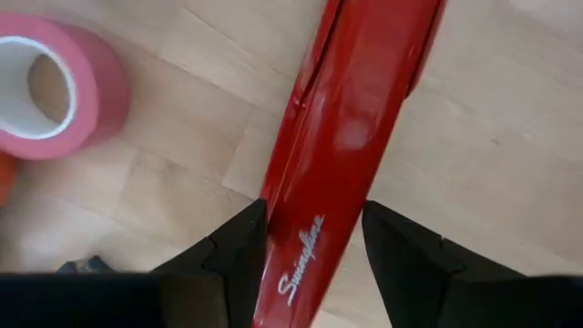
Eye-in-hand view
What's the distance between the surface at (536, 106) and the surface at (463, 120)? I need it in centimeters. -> 3.6
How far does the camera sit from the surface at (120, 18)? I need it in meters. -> 0.137
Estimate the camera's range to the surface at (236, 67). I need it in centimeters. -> 14.1
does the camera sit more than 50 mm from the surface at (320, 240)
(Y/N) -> Y.
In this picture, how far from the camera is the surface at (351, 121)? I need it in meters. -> 0.092
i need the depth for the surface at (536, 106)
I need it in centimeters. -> 14.3
